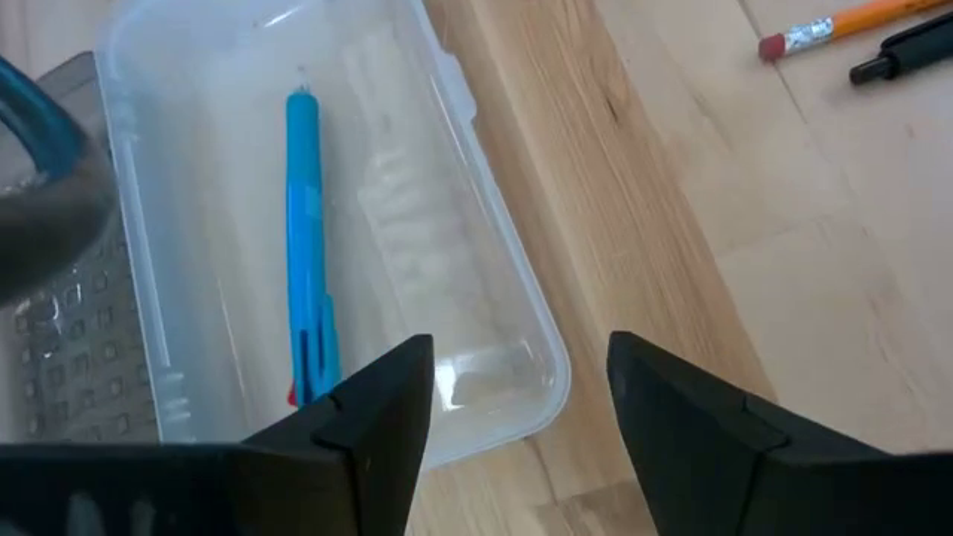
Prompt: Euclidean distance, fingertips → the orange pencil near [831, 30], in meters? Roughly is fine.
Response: 0.15m.

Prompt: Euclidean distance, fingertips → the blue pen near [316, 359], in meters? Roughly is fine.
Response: 0.09m.

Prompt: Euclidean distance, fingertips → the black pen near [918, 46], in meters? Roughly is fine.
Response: 0.16m.

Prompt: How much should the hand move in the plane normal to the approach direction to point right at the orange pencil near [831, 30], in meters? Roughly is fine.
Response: Right by 0.11m / up by 0.08m.

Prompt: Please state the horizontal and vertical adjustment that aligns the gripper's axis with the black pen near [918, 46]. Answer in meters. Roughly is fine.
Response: Right by 0.12m / up by 0.07m.

